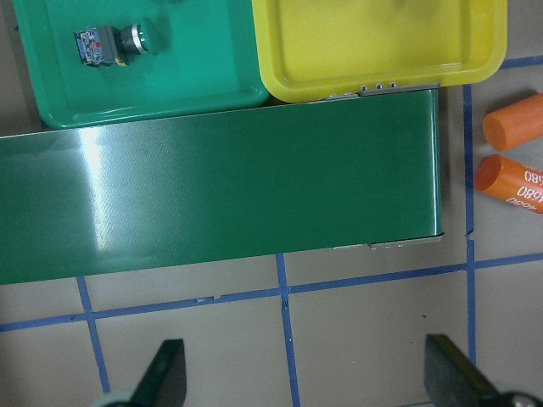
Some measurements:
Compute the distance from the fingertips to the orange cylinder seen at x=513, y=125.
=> 38.7 cm.
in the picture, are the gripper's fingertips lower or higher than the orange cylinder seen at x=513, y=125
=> Lower.
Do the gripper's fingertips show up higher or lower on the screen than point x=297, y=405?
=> Higher.
